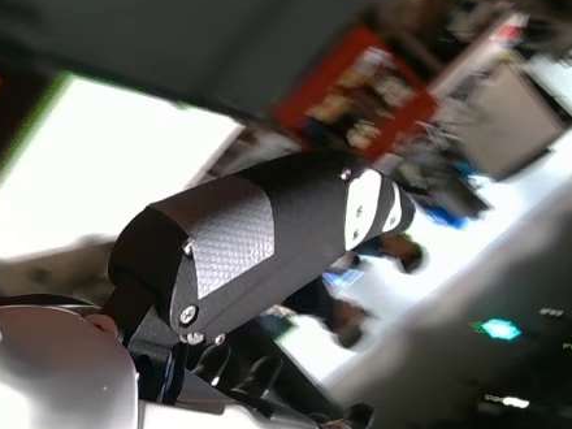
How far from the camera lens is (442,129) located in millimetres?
2241

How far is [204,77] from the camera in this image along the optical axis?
46.1 cm

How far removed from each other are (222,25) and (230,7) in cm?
1.7

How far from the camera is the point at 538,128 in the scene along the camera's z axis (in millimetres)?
1907

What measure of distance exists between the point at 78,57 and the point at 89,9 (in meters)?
0.04

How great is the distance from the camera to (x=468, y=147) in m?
2.19

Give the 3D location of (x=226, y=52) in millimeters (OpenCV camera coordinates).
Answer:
(-52, -142, 454)

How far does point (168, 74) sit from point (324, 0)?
0.20 meters

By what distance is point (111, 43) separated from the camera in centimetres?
32.8

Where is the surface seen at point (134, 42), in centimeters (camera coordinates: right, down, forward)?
(-10.2, -11.6, 34.4)

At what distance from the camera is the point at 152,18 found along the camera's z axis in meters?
0.34

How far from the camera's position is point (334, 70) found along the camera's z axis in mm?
1712

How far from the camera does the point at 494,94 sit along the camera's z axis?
6.510 feet

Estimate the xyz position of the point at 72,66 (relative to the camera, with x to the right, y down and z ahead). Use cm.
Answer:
(-13.4, -9.2, 31.6)

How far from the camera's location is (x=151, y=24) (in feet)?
1.12
